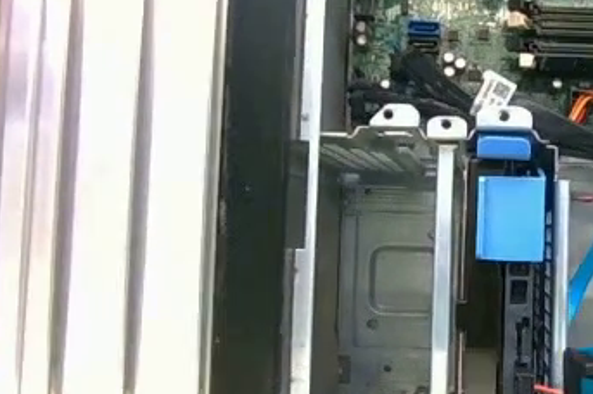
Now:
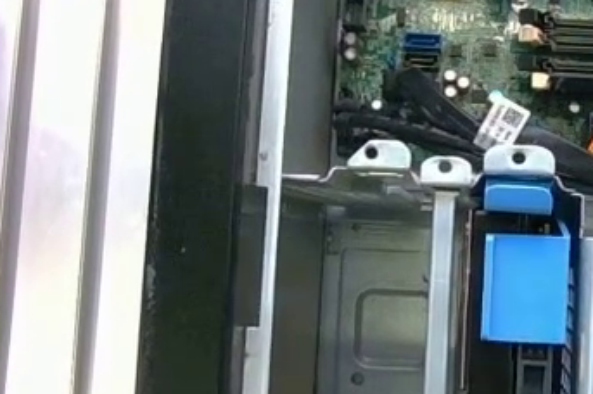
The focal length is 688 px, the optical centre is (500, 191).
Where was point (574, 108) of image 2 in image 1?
[557, 84]
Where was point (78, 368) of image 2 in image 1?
[129, 320]
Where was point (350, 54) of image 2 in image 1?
[361, 40]
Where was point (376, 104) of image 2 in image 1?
[384, 83]
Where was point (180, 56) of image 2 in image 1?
[241, 40]
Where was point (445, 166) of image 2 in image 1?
[446, 124]
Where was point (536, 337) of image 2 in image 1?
[520, 256]
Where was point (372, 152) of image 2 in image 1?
[388, 114]
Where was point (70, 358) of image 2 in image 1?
[121, 311]
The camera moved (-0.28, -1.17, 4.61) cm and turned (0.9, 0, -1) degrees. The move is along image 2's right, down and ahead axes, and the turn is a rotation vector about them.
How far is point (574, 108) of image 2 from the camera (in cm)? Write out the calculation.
Match in image 1: (557, 84)
Lens distortion: small
Without the rotation = (557, 84) rotated by (-0.9, 0, 1) degrees = (559, 96)
Shift in x = 559 − 574 = -15 px
Pixels from centre = 559 − 500 = 59 px
Depth = (focal length × move right − pixels from centre × move ahead) ÷ shift = (688 × (-0.28) − 59 × 4.61) ÷ (-15) = (-192.64 − 271.99) ÷ (-15) = -464.63 ÷ (-15) = 31.0 cm
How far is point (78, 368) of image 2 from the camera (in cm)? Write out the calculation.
Match in image 1: (129, 320)
Lens distortion: small
Without the rotation = (129, 320) rotated by (-0.9, 0, 1) degrees = (126, 325)
Shift in x = 126 − 78 = 48 px
Pixels from centre = 126 − 500 = -374 px
Depth = (focal length × move right − pixels from centre × move ahead) ÷ shift = (688 × (-0.28) − (-374) × 4.61) ÷ 48 = (-192.64 − (-1724.14)) ÷ 48 = 1531.5 ÷ 48 = 31.9 cm
